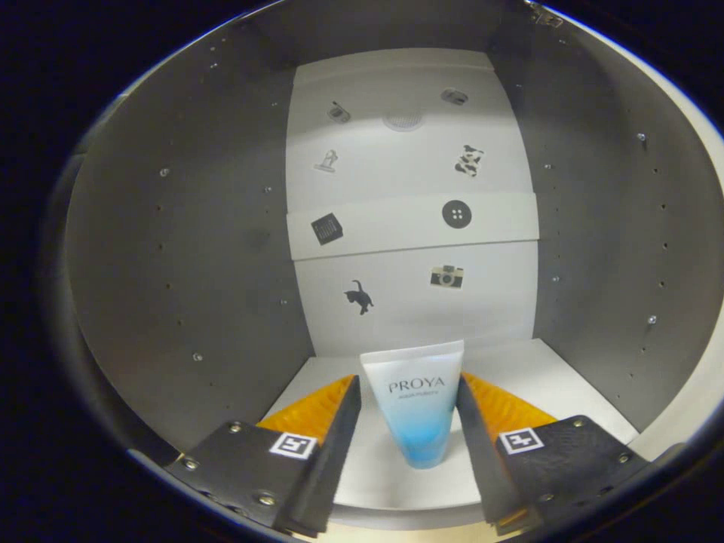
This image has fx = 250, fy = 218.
The distance of the white tube @ (414, 407) from the white back panel @ (410, 302) is about 8.7 inches.
Comparing the white back panel @ (410, 302) with the white tube @ (414, 407), the object at greater depth is the white back panel.
Between pixel (221, 256) and pixel (357, 318), the one that comes first in depth is pixel (221, 256).
From where the picture was taken, pixel (421, 156) is about 11.5 inches away.
The estimated depth of pixel (401, 178) from the camera is 11.9 inches.
As the crow flies, pixel (246, 402) to pixel (401, 178) is 13.7 inches.
In this image, the depth of pixel (246, 402) is roughly 7.5 inches.
Pixel (500, 372) is farther from the camera than pixel (565, 381) by 2.2 inches.
